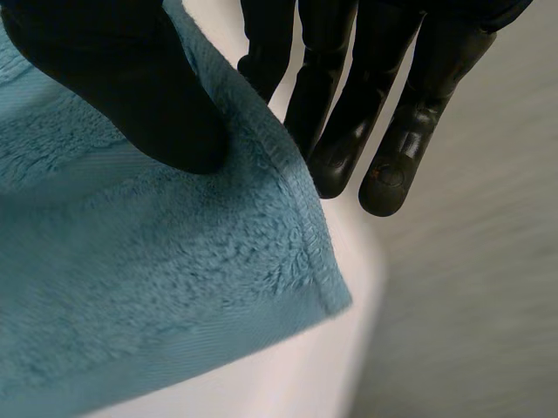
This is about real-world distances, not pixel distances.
Query: How much distance lies between the spot at pixel [451, 136] and the spot at pixel [466, 205], point to point?
Result: Approx. 12.1 centimetres
Query: What distance is the spot at pixel [449, 404] from the camera at?
Result: Approx. 71.8 centimetres
Query: Tell me the distance from the camera to the spot at pixel [451, 136].
Result: Approx. 54.6 centimetres
Query: which is deeper the spot at pixel [474, 312] or the spot at pixel [532, 212]
Result: The spot at pixel [474, 312]
Query: The spot at pixel [493, 230]: more than 110 centimetres from the lens or not?
Result: No
